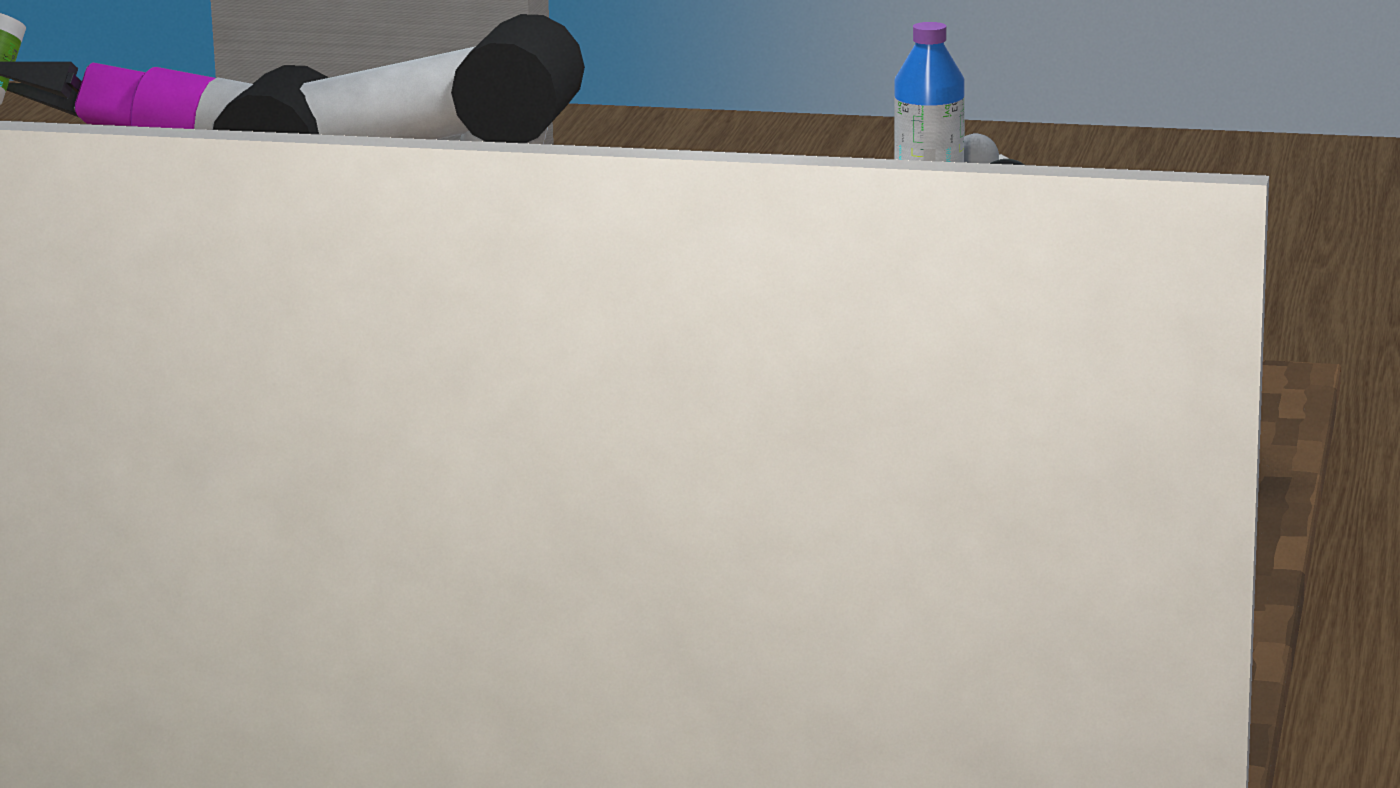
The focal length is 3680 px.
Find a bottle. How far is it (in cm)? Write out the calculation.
Location: (929, 100)
Endpoints: (895, 92), (963, 92)
Apparent size = 963 - 895 = 68 px
True size ≈ 6.1 cm
Distance = focal length * true size / apparent size = 3680 * 6.1 / 68 = 330.1 cm
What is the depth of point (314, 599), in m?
2.431
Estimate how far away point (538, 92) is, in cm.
336.1
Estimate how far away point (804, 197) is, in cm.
226.0
